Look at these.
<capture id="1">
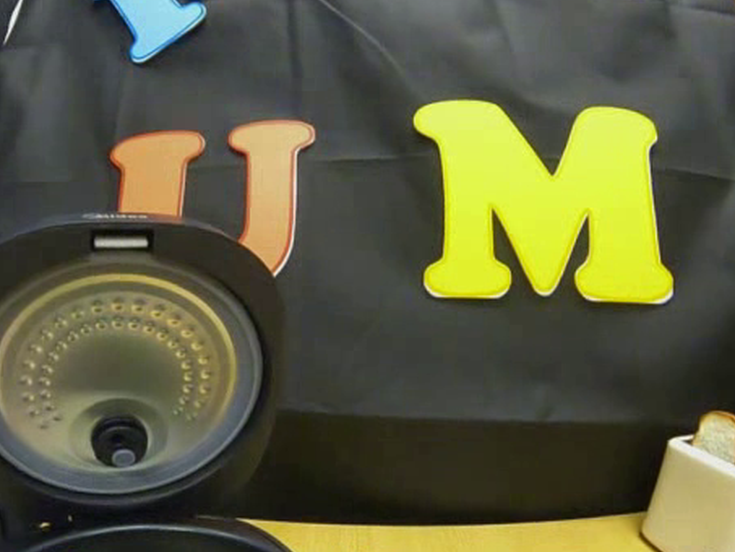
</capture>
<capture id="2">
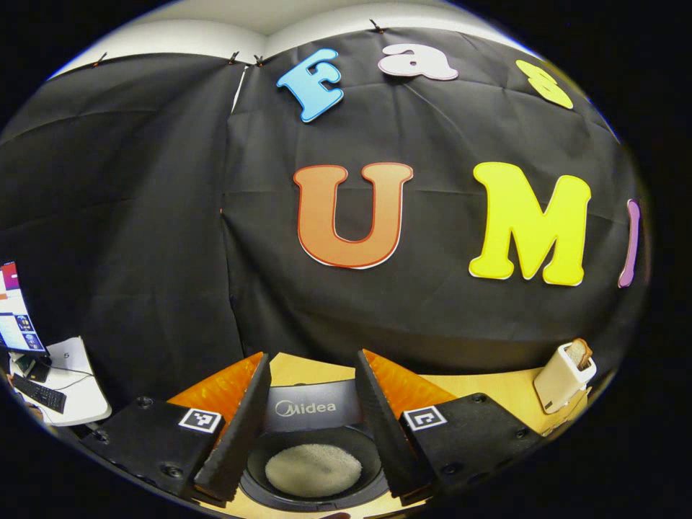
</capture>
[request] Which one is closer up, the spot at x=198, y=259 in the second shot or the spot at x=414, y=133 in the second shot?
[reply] The spot at x=414, y=133 in the second shot.
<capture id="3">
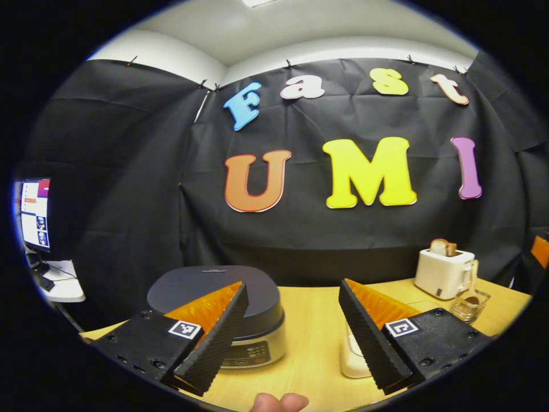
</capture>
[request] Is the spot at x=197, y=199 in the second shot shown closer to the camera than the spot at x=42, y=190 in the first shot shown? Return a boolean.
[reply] True
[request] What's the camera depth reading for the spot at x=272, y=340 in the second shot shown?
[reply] About 747 mm.
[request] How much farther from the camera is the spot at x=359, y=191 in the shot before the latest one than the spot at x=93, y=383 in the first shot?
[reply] 278 mm.
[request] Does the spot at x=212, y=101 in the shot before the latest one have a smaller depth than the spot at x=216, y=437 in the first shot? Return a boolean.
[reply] False
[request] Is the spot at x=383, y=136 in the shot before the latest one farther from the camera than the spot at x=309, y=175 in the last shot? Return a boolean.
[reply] False
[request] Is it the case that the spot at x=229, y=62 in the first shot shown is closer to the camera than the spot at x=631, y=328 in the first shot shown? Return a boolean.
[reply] False
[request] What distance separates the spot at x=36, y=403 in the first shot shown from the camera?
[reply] About 269 mm.
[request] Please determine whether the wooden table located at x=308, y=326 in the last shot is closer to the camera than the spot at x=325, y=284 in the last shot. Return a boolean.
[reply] True
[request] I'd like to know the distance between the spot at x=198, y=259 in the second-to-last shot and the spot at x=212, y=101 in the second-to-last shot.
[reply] About 688 mm.
